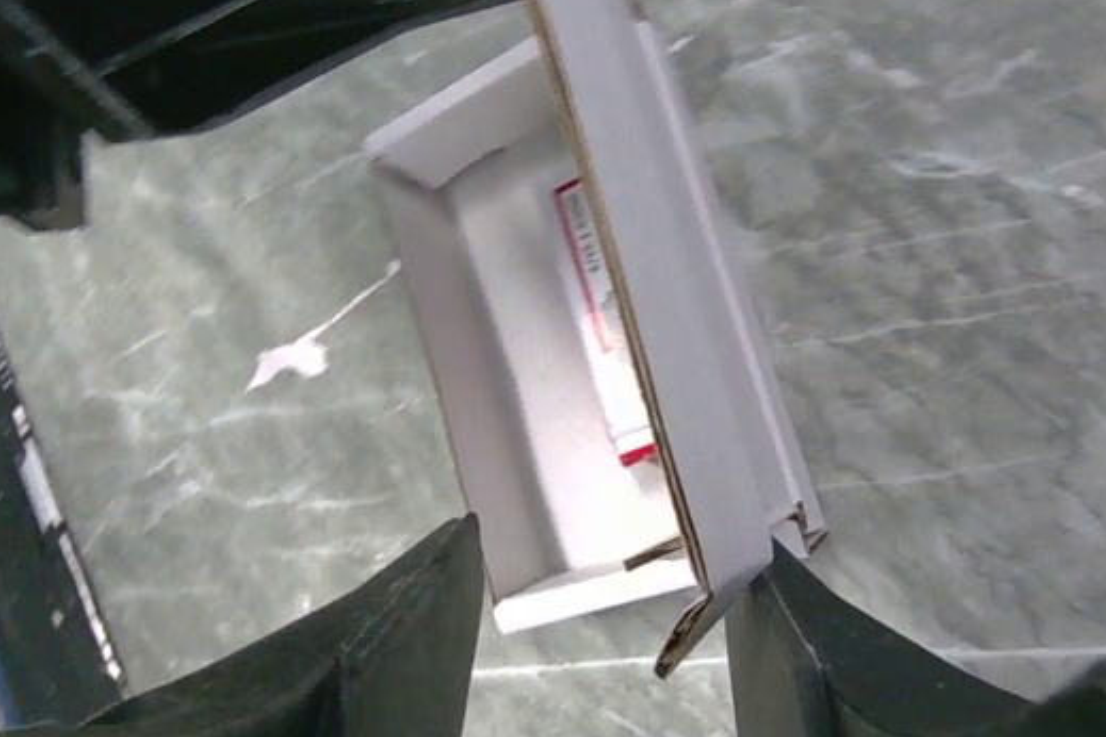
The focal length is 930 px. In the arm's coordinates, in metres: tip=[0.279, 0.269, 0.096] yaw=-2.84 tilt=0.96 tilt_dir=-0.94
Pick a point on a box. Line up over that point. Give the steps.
Box: pixel (612, 533)
Where the gripper would land: (760, 509)
Gap right in the image ≈ -0.040 m
Gap up in the image ≈ -0.007 m
Image right, in the arm's axes = (cos(yaw), sin(yaw)) = (cos(-2.84), sin(-2.84)) = (-0.955, -0.297)
Image up, in the arm's axes = (-sin(yaw), cos(yaw)) = (0.297, -0.955)
Move = gap right * image right + gap up * image up = -0.040 * (-0.955, -0.297) + (-0.007) * (0.297, -0.955) = (0.036, 0.019) m
Target = tip + move = (0.279, 0.269) + (0.036, 0.019) = (0.315, 0.288) m
Length of the move = sqrt(0.036^2 + 0.019^2) = 0.041 m
Lined up to begin with (within 0.02 m)? 0.041 >= 0.02, so no
